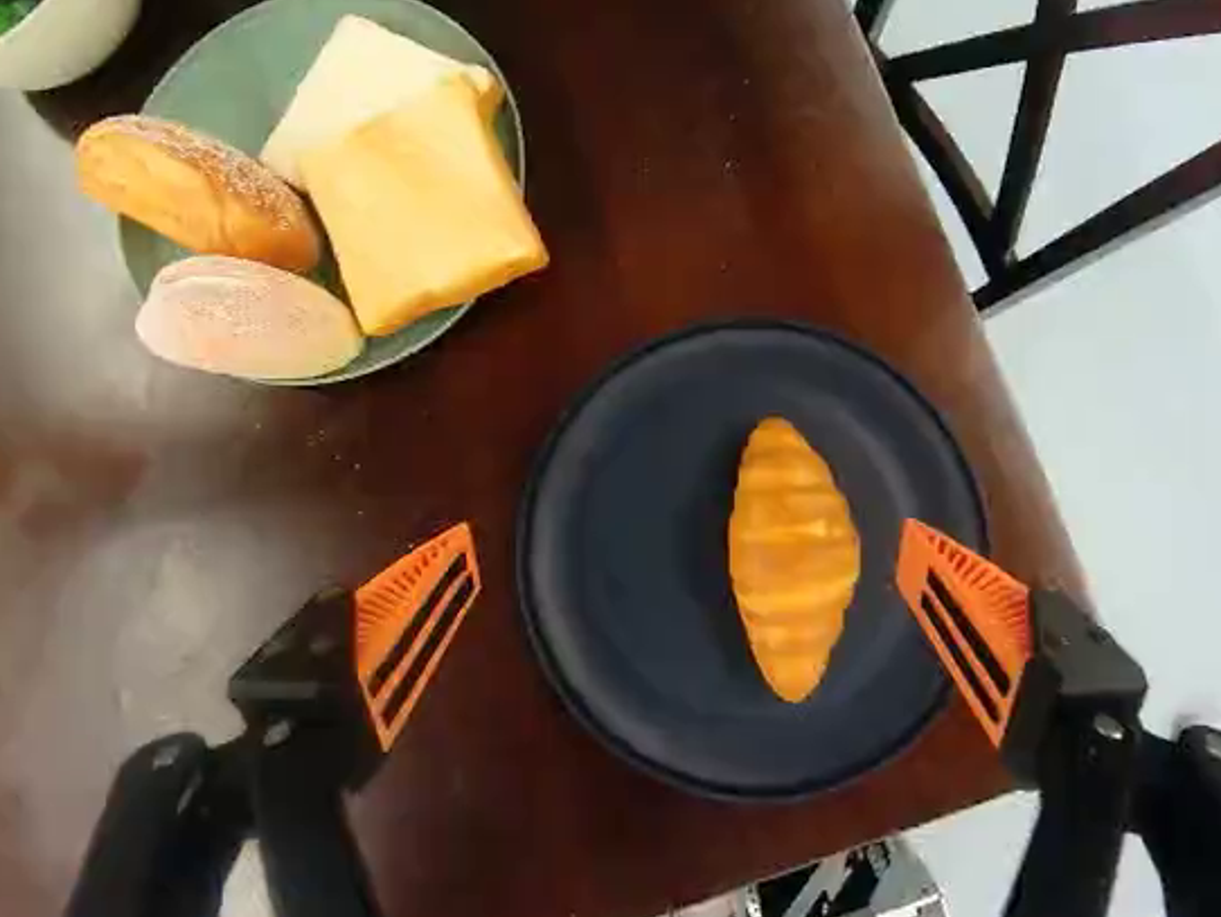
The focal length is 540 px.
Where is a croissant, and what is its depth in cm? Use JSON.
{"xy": [794, 562], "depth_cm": 26.3}
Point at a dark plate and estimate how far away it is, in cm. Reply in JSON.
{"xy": [620, 616], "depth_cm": 30.3}
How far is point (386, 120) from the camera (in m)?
0.300
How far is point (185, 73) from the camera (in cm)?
33.3
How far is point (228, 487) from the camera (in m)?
0.323
